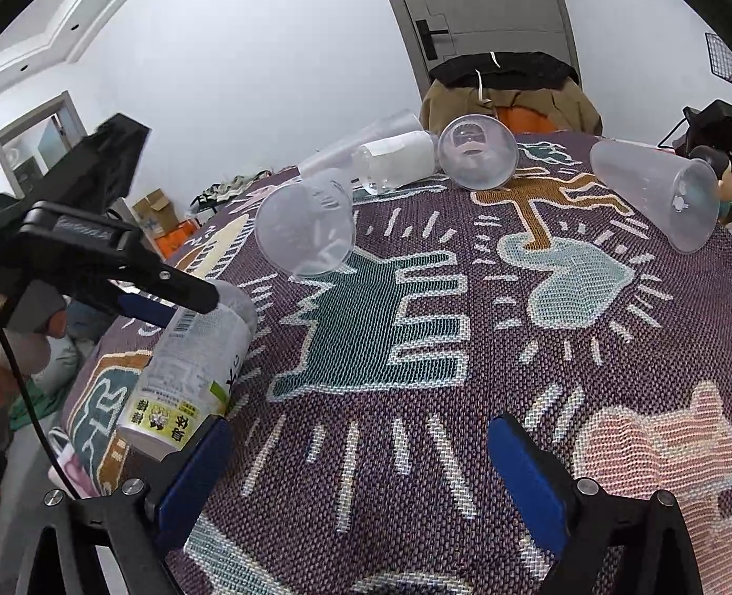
Which one is closer up, the surface at [308, 527] or the surface at [207, 111]? Reply in plain English.
=> the surface at [308, 527]
How far is the surface at [288, 193] to the surface at [182, 120] in inches? Reply in plain English.
=> Around 88 inches.
Which of the surface at [288, 193] and the surface at [227, 261] is at the greater distance from the camera? Reply in plain English.
=> The more distant is the surface at [227, 261].
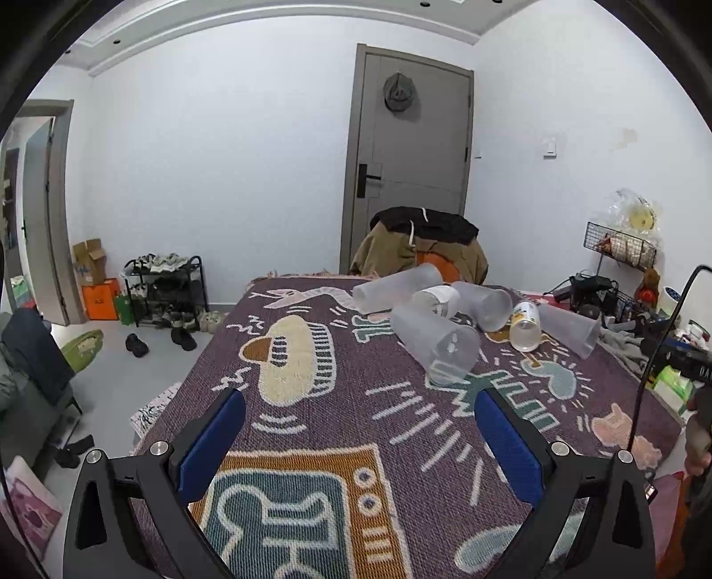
Which one is closer up, the surface at [319, 534] or the surface at [149, 282]? Reply in plain English.
=> the surface at [319, 534]
How far is the surface at [510, 432] to the surface at [309, 542] in inches? Reply in plain English.
=> Around 7 inches.
Which of the surface at [395, 240] and the surface at [309, 542] is at the greater distance from the camera? Reply in plain English.
=> The more distant is the surface at [395, 240].
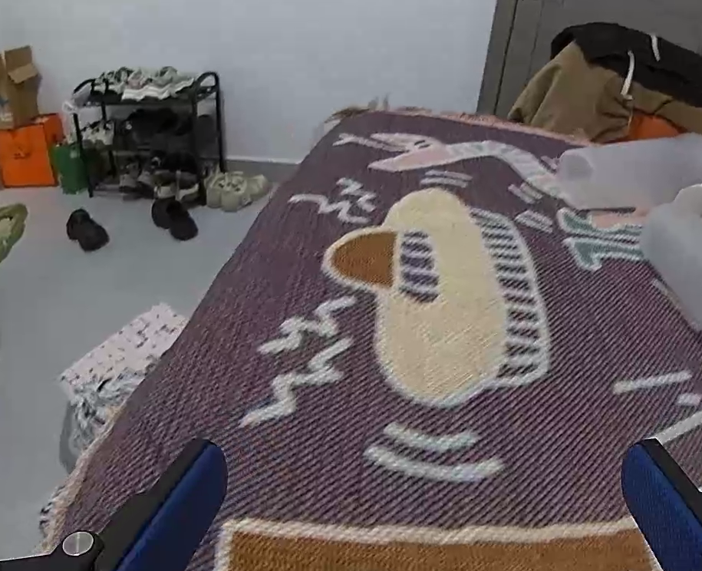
Which one is closer up, the surface at [532, 466] or the surface at [298, 274]? Reply in plain English.
=> the surface at [532, 466]
How far is the surface at [467, 289] to the surface at [501, 570] in inches? Reply in plain English.
=> Around 7 inches.
Which of the surface at [373, 306] and the surface at [419, 491] is at the greater distance from the camera? Reply in plain English.
=> The more distant is the surface at [373, 306].
